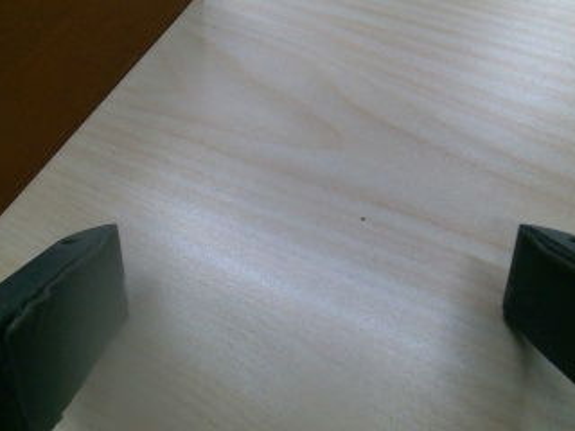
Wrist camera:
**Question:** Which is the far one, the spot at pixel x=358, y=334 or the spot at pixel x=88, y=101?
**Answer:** the spot at pixel x=88, y=101

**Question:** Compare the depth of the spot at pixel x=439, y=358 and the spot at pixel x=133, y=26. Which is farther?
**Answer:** the spot at pixel x=133, y=26

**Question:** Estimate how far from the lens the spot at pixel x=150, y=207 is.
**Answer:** 12.4 cm

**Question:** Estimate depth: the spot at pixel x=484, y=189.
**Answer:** 12.5 cm

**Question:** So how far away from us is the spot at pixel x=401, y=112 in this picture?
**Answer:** 13.9 cm

